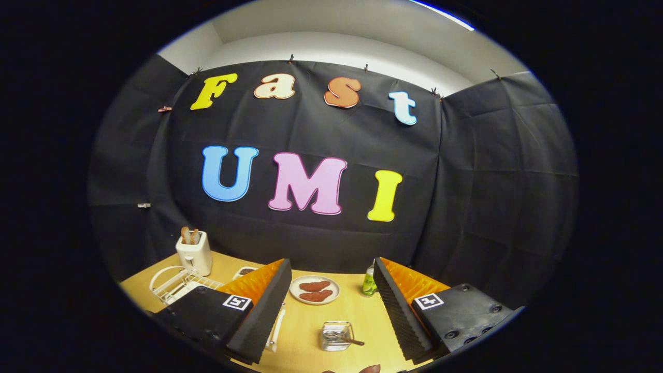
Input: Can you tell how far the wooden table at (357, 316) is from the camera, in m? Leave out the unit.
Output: 0.441
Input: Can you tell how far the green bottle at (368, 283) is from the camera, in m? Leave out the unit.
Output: 0.554
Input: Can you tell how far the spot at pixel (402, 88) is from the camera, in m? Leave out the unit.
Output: 0.862
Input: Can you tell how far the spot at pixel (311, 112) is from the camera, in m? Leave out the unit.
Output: 0.775
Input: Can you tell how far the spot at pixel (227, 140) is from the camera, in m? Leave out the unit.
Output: 0.709
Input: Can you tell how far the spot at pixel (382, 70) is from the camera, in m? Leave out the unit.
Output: 0.862
